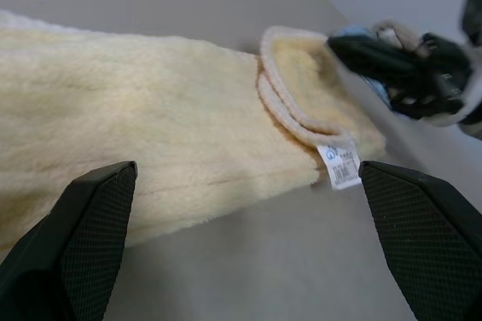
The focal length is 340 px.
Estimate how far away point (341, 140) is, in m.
0.247
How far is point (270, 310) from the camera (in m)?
0.156
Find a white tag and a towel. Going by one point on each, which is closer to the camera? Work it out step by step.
White tag: at (341, 161), depth ≈ 23.9 cm
Towel: at (47, 102), depth ≈ 13.4 cm
Depths: 13.4 < 23.9
Closer: towel
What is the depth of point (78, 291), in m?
0.065
